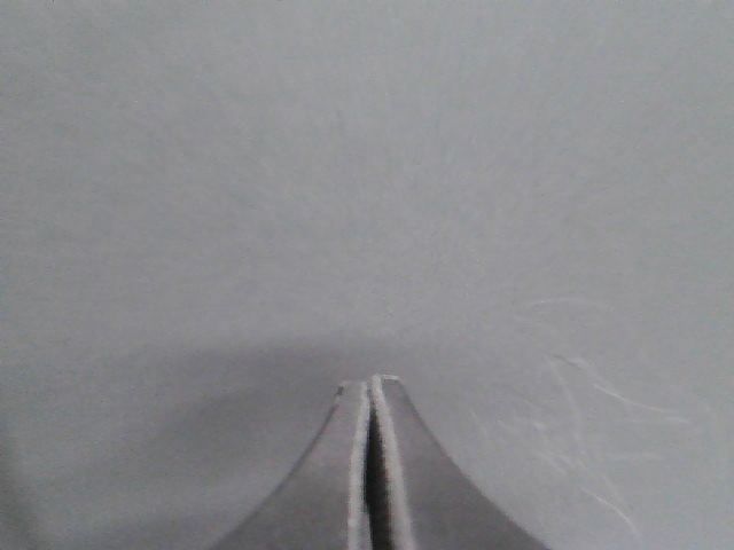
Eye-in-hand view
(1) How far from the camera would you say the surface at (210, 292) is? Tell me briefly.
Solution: Roughly 18.2 centimetres from the viewpoint.
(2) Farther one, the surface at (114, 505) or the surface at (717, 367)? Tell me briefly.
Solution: It's the surface at (717, 367).
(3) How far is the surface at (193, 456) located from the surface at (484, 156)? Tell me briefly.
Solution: About 14.1 centimetres.
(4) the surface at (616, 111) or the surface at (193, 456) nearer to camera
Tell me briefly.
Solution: That would be the surface at (193, 456).
